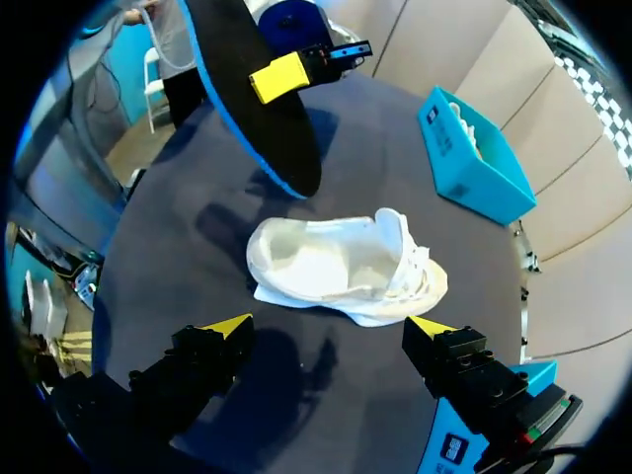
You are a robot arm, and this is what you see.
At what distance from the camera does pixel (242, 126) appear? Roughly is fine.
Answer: 0.09 m
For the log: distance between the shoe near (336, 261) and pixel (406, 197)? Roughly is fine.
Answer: 0.24 m
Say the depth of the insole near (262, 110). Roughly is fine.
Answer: 0.10 m
